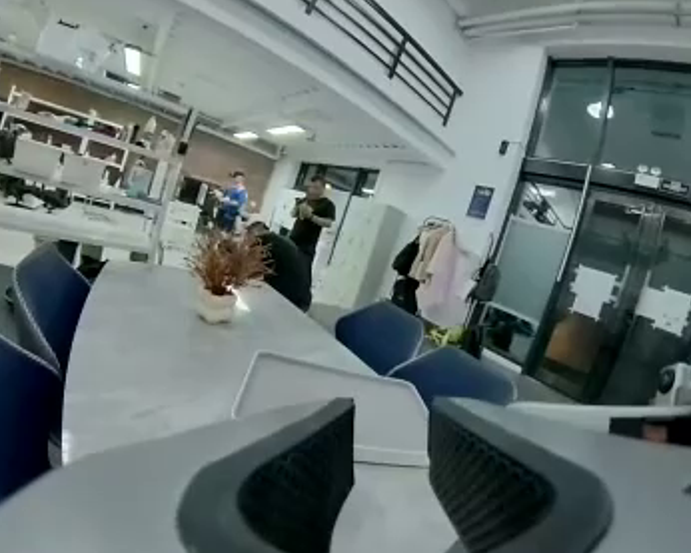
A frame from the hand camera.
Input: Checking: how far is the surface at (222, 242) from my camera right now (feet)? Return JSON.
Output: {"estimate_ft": 2.6}
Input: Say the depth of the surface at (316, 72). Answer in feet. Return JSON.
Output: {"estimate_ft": 8.4}
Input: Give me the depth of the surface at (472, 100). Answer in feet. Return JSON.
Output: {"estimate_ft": 12.6}
